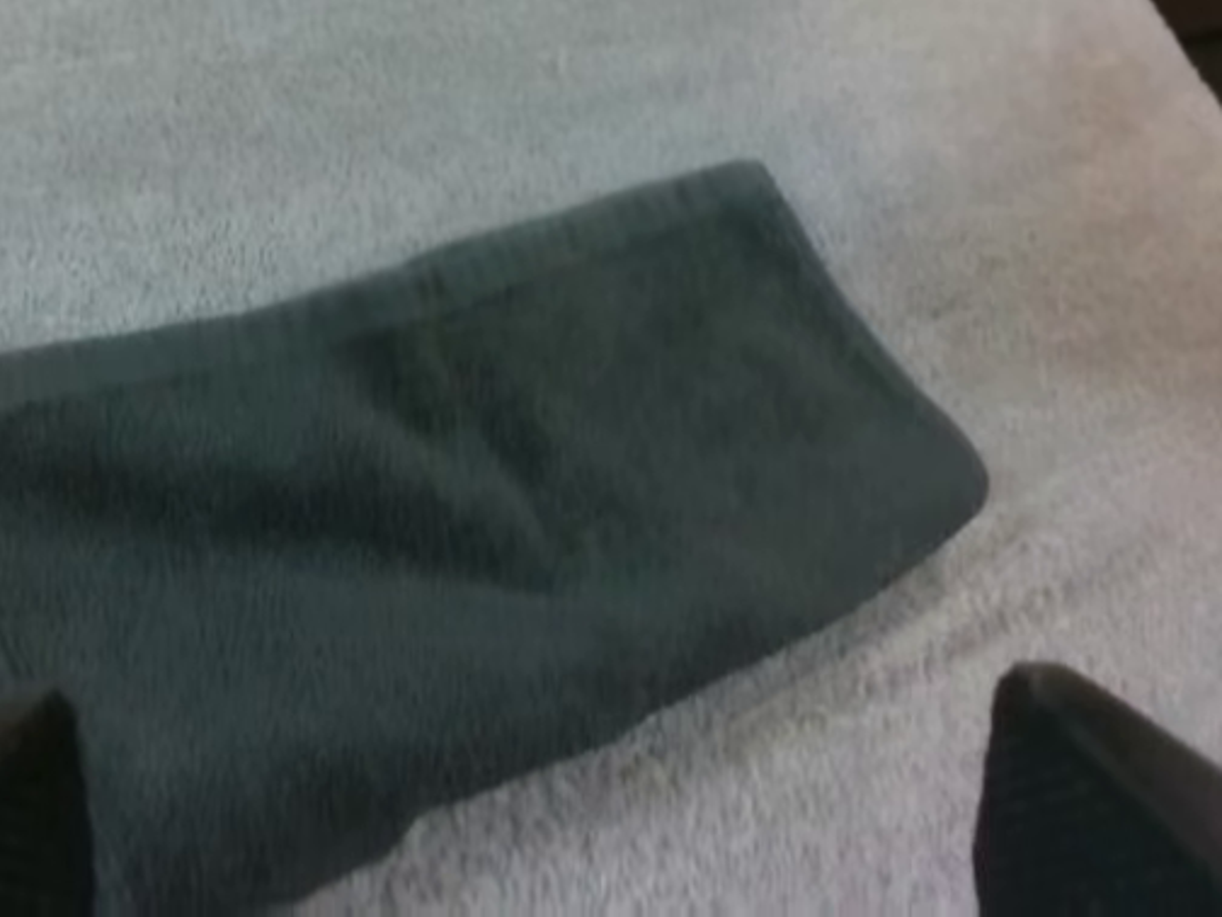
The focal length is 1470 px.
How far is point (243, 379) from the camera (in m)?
0.361
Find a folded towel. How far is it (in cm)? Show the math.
Pixel: (447, 530)
Edge pixels: (337, 285), (576, 752)
Size in the image = sqrt((576 - 337)^2 + (752 - 285)^2) = 525 px
Physical size ≈ 13.1 cm
Distance from the camera = focal length * physical size / size in the image = 1470 * 13.1 / 525 = 36.7 cm
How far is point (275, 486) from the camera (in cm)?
35.2
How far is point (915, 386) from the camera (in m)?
0.456
